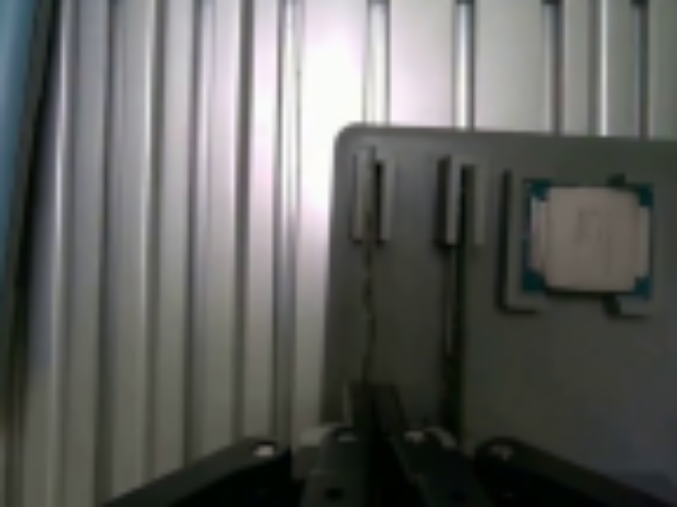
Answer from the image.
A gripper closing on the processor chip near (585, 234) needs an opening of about five centimetres.
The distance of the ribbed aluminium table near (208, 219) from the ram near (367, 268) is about seven centimetres.
